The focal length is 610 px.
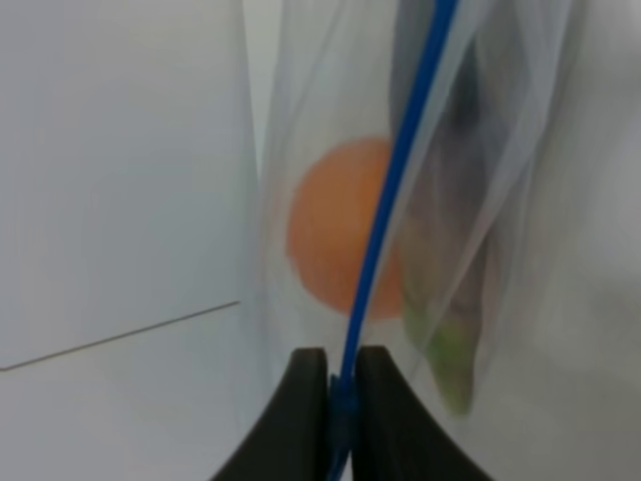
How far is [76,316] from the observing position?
0.47 metres

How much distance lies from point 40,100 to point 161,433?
0.29 metres

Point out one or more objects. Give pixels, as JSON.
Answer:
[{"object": "blue zipper strip", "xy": [386, 200]}]

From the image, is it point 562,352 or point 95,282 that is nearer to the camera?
point 562,352

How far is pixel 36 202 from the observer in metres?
0.42

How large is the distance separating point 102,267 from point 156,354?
0.10 meters

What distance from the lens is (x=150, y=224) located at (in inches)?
17.94

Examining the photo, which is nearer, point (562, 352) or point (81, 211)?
point (562, 352)

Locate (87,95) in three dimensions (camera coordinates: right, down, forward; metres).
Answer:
(-0.152, -0.093, 0.403)

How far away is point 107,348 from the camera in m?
0.49

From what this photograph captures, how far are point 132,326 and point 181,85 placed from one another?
0.19 meters

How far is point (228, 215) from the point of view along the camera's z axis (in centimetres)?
47.6

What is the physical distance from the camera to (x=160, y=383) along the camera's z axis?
517 mm

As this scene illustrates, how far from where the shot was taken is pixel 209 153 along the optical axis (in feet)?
1.47

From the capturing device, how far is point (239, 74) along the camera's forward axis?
0.43m

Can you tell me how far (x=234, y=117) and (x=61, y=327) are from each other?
20.4 cm

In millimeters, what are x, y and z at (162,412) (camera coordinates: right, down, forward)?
(-134, 150, 524)
